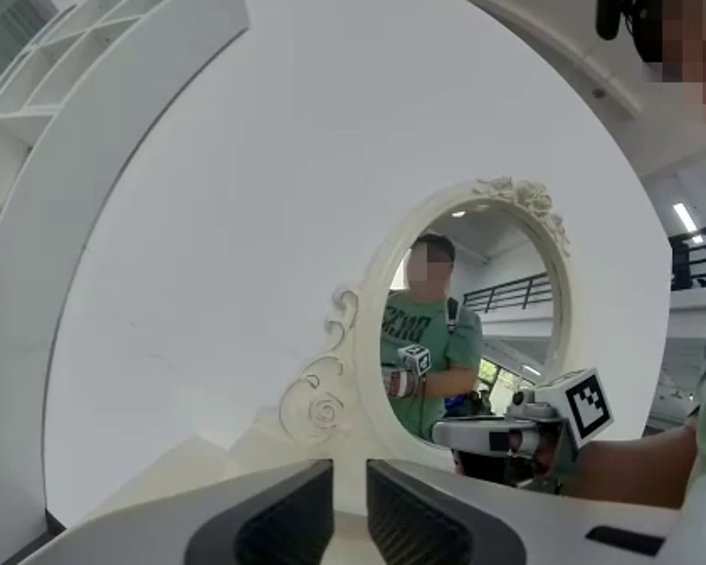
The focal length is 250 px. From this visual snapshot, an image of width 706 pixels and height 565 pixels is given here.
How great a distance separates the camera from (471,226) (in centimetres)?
55.0

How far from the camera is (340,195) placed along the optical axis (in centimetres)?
53.0

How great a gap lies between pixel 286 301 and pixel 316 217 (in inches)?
7.06

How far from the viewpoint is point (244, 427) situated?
418 millimetres

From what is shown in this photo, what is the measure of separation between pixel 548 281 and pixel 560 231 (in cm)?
12.5

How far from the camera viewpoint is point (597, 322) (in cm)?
51.7

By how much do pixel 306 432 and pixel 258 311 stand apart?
24.6 cm

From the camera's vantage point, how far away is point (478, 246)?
55.5cm

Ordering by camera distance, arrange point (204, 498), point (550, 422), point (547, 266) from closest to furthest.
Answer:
point (204, 498) → point (550, 422) → point (547, 266)

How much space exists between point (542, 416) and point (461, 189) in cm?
47.2

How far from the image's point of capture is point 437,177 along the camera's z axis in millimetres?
550

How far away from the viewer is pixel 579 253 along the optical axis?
0.549 meters

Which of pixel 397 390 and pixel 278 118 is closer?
pixel 397 390

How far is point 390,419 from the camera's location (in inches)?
16.33

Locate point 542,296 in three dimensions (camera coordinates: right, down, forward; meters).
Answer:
(0.458, 0.017, 0.533)

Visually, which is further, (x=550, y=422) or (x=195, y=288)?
(x=195, y=288)

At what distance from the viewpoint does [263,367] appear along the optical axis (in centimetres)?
44.8

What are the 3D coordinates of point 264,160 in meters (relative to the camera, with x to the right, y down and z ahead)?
(-0.192, -0.274, 0.541)

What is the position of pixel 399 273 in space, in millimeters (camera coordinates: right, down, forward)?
(87, -19, 482)

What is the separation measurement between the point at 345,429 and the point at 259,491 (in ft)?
1.323

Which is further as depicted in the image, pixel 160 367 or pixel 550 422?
pixel 160 367

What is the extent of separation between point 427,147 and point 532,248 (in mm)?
343

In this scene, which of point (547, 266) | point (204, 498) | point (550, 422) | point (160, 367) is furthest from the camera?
point (547, 266)
